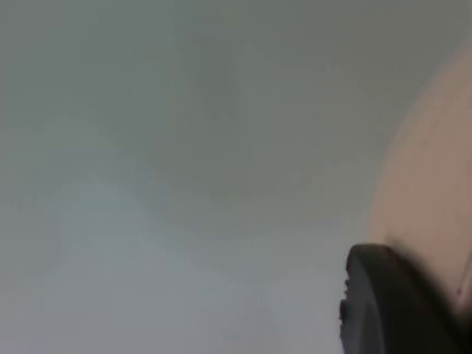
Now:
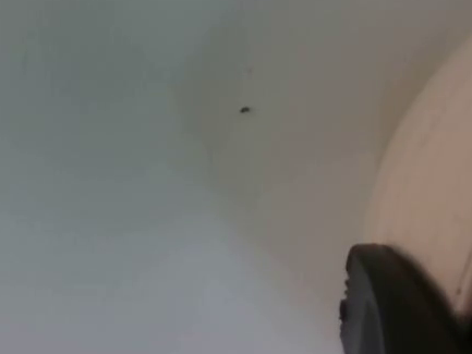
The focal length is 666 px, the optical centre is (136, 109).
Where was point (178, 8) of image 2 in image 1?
out of view
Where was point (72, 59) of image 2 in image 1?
out of view
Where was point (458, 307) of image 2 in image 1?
on the gripper
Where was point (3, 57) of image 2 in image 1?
out of view
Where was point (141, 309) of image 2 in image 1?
out of view
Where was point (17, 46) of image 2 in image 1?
out of view
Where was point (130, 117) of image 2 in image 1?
out of view
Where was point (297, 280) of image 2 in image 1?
out of view
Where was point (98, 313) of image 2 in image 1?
out of view
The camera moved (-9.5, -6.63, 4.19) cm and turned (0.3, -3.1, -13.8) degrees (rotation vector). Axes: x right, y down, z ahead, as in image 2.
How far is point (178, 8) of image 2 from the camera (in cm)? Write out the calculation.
Same point in image 1: out of view, so can't triangulate
Depth by eye ≈ 16.8 cm
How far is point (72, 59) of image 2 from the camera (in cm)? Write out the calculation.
Same point in image 1: out of view, so can't triangulate
Depth by eye ≈ 16.8 cm
